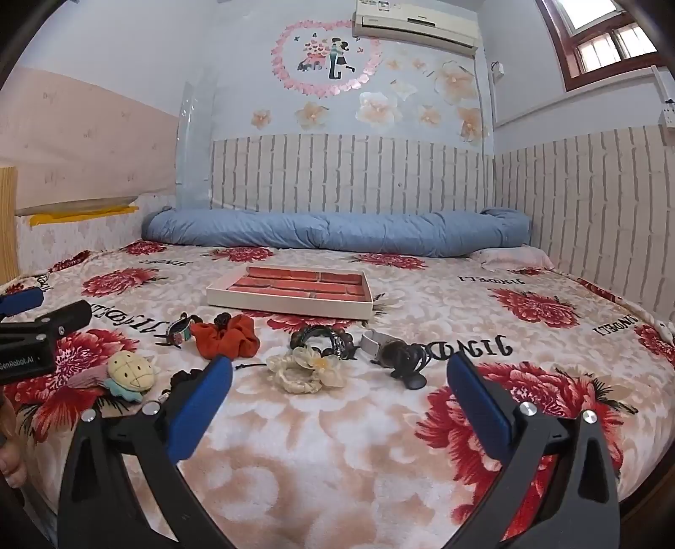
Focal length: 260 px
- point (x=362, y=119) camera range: 4 feet.
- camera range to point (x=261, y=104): 4 feet.
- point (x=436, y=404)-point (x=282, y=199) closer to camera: Point (x=436, y=404).
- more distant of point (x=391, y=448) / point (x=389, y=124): Point (x=389, y=124).
